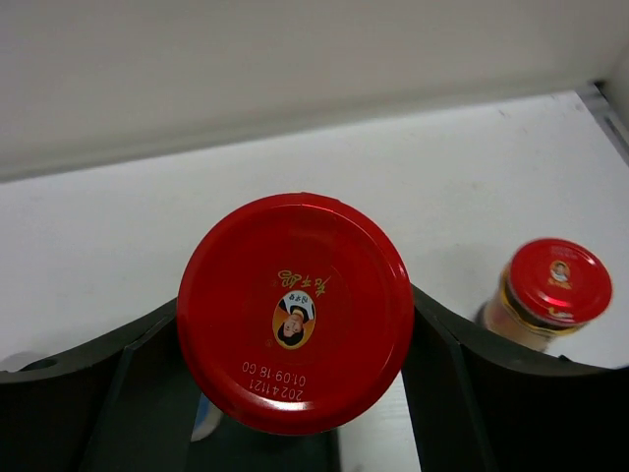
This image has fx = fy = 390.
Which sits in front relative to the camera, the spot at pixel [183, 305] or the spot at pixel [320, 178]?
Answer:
The spot at pixel [183, 305].
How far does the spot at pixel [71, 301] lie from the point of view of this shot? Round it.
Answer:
47 centimeters.
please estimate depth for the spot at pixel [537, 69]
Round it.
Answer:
53 centimeters.
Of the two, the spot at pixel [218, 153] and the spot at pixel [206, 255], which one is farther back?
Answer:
The spot at pixel [218, 153].
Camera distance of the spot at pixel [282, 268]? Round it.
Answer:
11 centimeters.
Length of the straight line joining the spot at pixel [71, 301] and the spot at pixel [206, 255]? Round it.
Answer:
46 centimeters.
